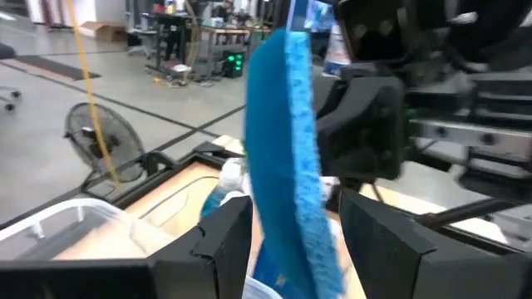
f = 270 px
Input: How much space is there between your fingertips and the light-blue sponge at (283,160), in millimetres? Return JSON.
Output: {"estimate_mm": 17}
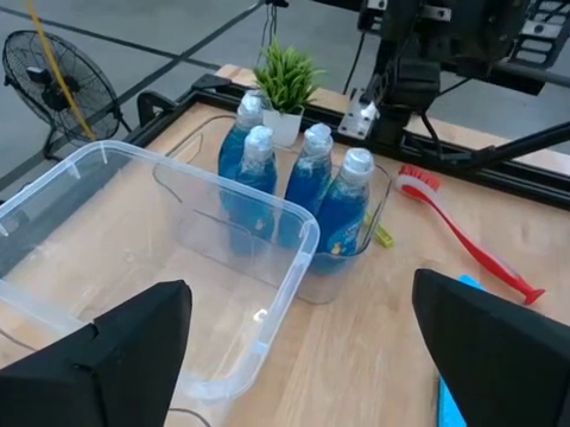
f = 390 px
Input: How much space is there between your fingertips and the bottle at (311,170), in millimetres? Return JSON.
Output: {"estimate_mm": 329}
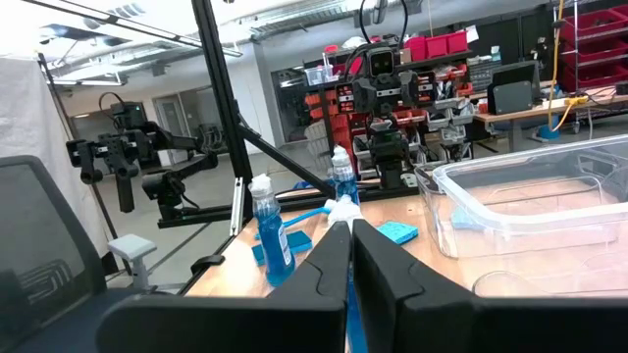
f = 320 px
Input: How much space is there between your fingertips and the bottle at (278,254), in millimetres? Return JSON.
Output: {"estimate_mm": 382}
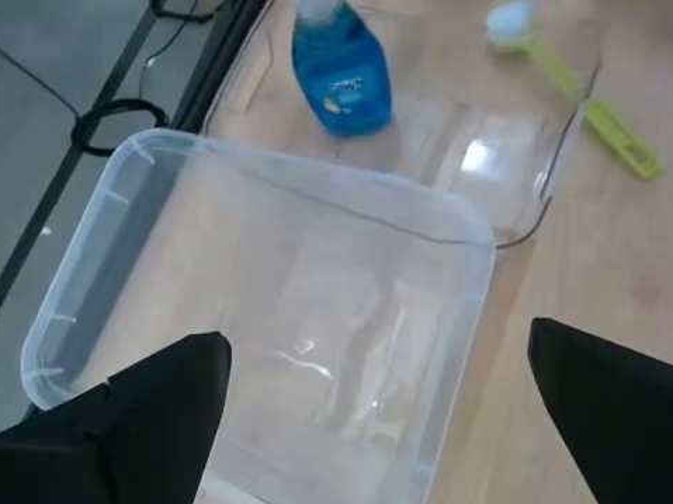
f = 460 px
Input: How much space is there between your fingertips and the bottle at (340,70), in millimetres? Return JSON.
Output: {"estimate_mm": 292}
